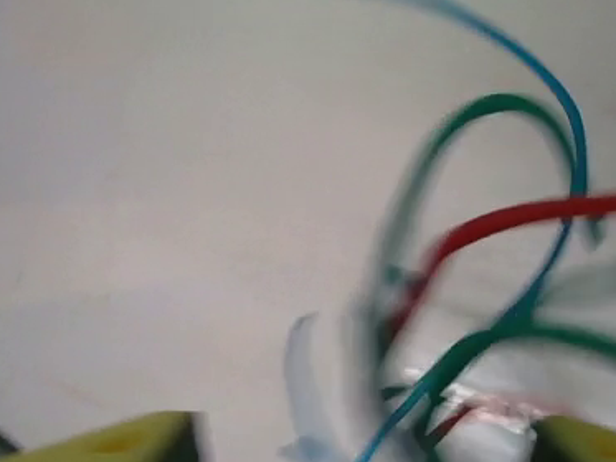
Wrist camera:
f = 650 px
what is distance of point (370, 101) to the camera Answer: Depth: 20 centimeters.
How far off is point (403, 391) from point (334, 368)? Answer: Around 3 centimeters.
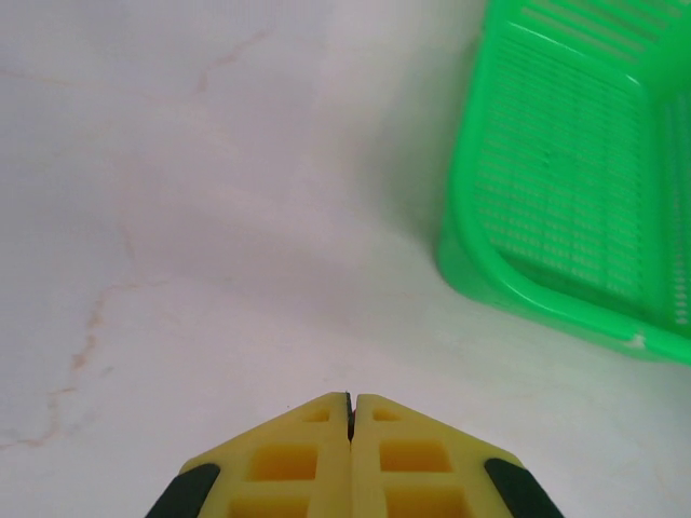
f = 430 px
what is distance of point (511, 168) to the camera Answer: Depth: 36 centimeters.
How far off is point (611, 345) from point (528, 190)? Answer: Around 14 centimeters.
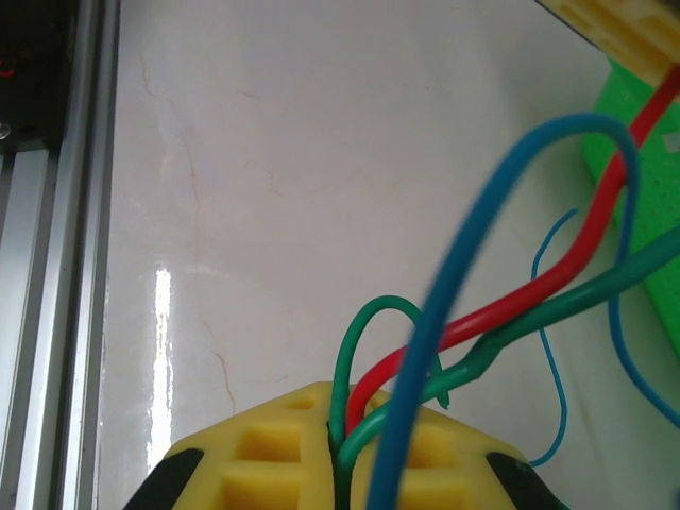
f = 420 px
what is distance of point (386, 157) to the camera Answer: Depth: 28 centimeters.
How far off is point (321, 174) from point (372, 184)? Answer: Around 3 centimeters.
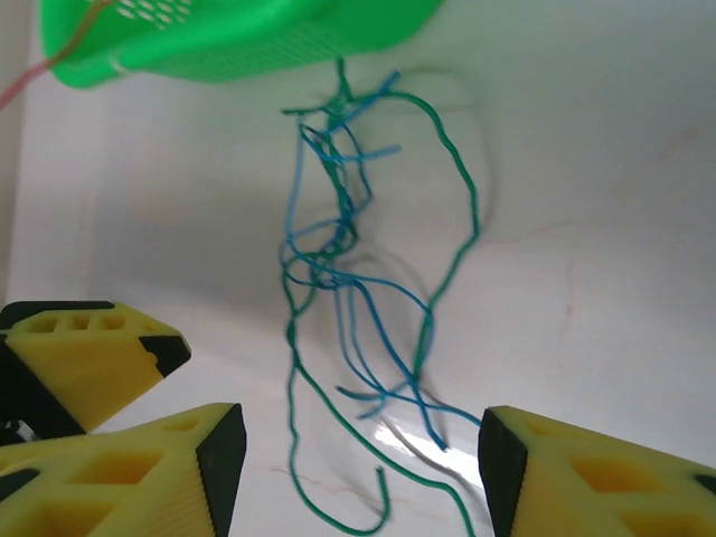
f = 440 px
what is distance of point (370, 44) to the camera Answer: Depth: 21 centimeters.
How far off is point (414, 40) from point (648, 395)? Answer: Around 19 centimeters.
